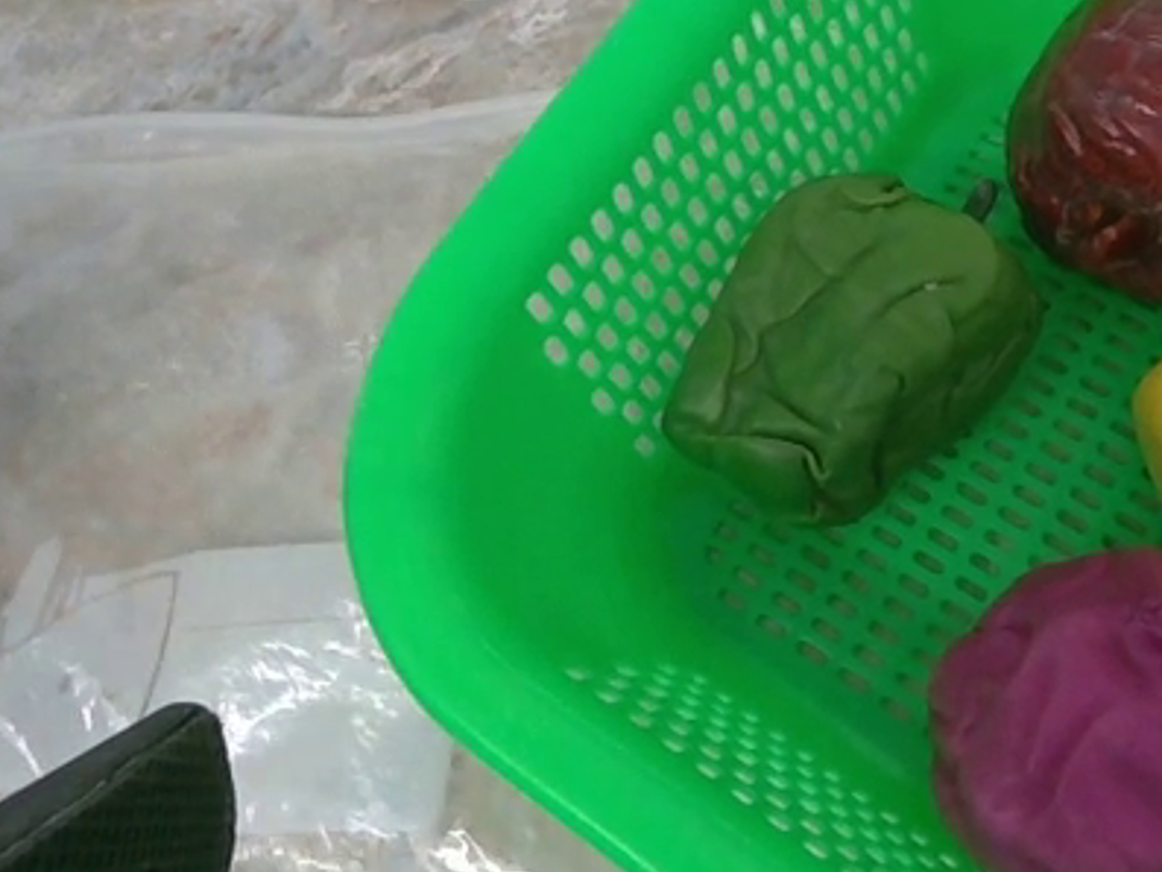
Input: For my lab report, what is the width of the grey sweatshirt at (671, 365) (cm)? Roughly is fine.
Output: grey sweatshirt not visible
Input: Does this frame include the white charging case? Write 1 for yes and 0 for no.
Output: 0
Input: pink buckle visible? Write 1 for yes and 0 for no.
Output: 0
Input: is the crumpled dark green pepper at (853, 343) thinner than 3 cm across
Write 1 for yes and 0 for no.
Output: 0
